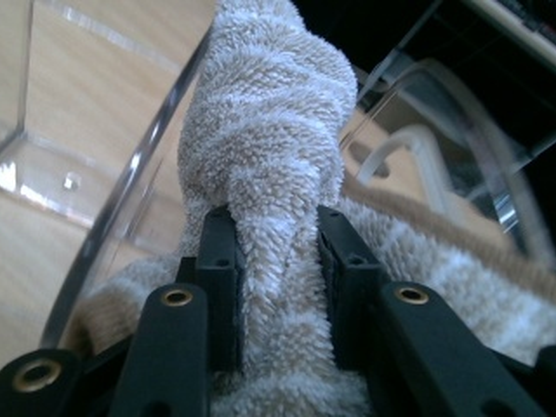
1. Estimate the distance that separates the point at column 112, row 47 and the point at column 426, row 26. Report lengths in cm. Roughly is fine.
approximately 172 cm
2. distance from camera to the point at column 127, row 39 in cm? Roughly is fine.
approximately 32 cm
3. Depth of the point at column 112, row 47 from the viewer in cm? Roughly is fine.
approximately 30 cm
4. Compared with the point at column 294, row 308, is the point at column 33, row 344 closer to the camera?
no
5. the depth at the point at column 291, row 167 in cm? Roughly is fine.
approximately 9 cm
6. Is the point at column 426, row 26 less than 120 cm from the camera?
no
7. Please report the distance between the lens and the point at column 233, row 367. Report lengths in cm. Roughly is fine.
approximately 7 cm
